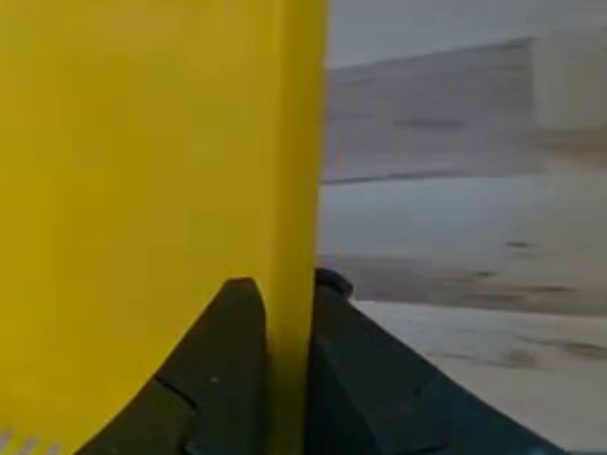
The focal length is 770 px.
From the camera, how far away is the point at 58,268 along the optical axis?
0.595 feet

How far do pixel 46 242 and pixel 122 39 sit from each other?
0.175 ft

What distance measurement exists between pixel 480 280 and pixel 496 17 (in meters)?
0.09

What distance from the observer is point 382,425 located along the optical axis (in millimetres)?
69

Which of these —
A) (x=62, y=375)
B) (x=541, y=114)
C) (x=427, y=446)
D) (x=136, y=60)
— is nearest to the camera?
(x=427, y=446)

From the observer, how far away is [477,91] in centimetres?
26.5

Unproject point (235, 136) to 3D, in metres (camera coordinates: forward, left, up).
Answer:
(0.163, 0.015, 0.019)

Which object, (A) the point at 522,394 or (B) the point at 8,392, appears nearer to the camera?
(B) the point at 8,392

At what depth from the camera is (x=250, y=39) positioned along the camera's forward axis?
0.513 ft

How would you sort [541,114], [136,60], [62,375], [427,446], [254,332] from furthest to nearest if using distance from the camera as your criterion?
[541,114] > [62,375] > [136,60] > [254,332] > [427,446]

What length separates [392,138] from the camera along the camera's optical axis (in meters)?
0.28

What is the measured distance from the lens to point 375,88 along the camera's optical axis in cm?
28.7

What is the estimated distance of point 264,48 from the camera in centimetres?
15.6

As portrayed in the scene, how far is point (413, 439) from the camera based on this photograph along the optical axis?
0.07 metres

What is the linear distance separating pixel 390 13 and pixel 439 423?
23.3 cm

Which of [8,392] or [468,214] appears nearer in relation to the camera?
[8,392]

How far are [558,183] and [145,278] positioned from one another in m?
0.14

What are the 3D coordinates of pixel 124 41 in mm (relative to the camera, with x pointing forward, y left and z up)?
(161, 39, 40)

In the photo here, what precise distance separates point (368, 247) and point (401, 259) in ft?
0.04

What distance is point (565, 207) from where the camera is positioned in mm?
253

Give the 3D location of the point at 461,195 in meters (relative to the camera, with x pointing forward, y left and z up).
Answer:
(0.271, -0.052, 0.011)

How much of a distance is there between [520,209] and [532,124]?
0.03m

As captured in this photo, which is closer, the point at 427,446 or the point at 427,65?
the point at 427,446
